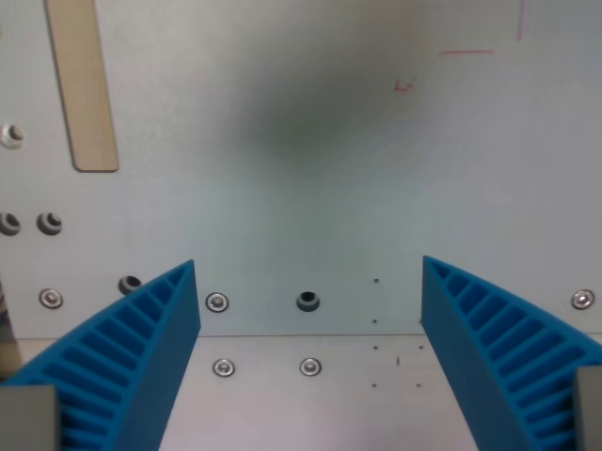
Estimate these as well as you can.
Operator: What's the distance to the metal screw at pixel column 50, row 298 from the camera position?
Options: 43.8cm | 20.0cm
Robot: 43.8cm
